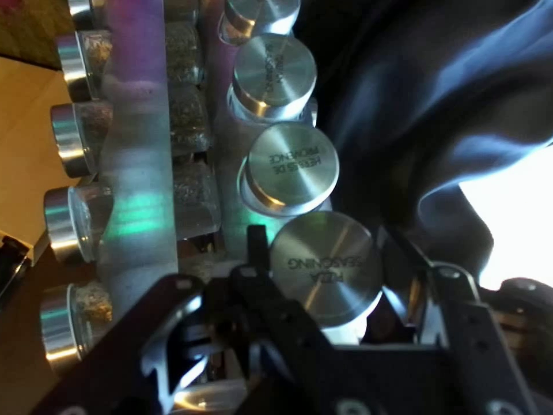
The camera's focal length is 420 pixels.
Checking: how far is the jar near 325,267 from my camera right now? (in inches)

Close to 5.9 inches.

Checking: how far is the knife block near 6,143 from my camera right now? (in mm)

About 434 millimetres.

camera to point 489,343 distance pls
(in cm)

Somewhere near 9.3 centimetres.

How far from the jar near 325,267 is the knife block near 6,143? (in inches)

About 16.8 inches.

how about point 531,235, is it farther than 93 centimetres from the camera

No

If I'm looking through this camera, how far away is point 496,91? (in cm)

Depth: 38.4 centimetres.

